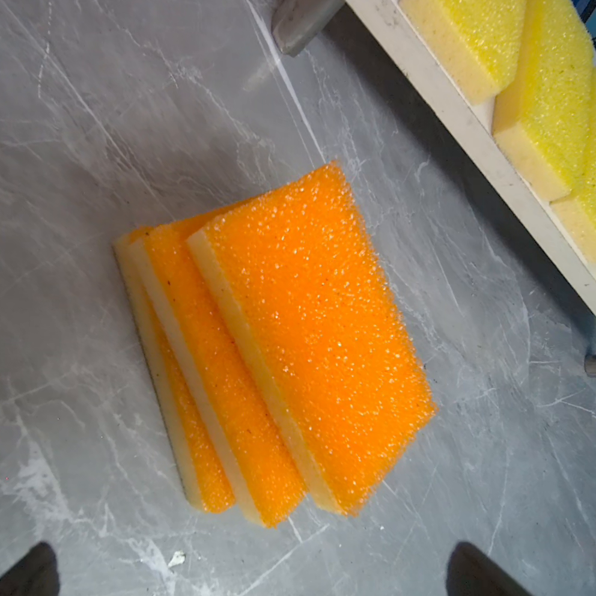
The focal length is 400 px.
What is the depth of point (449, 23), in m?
0.19
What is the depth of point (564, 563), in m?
0.38
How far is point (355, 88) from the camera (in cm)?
27.1
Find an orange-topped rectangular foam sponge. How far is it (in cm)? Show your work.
Position in the image: (287, 258)
Opposite edges: (259, 197), (391, 467)
Size in pixels = √((391 - 259)² + (467 - 197)²) = 301 px
Physical size ≈ 11.3 cm
Distance = focal length × physical size / size in pixels = 400 × 11.3 / 301 = 15.0 cm
